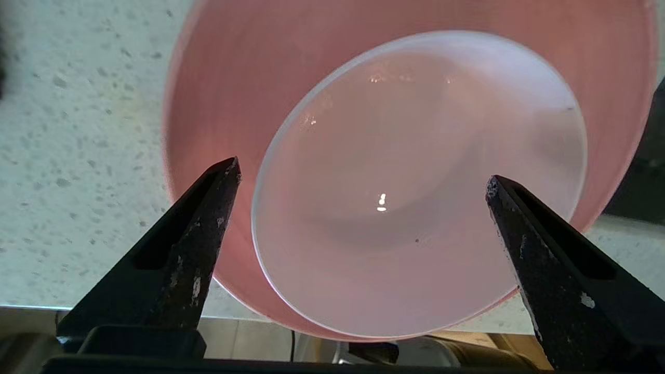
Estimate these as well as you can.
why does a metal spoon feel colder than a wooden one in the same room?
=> metal conducts heat away from your hand faster than wood does.
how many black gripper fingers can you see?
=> there are two black gripper fingers.
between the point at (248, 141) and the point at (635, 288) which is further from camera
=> point at (248, 141)
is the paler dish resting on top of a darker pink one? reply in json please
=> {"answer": "yes"}
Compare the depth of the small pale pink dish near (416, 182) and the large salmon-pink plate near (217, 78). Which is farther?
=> small pale pink dish
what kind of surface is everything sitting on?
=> it's a pale countertop with grey speckles.
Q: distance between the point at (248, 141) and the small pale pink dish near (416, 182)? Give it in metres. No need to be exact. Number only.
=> 0.08
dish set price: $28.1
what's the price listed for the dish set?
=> $28.1
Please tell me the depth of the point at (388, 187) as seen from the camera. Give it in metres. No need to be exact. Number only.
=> 0.16
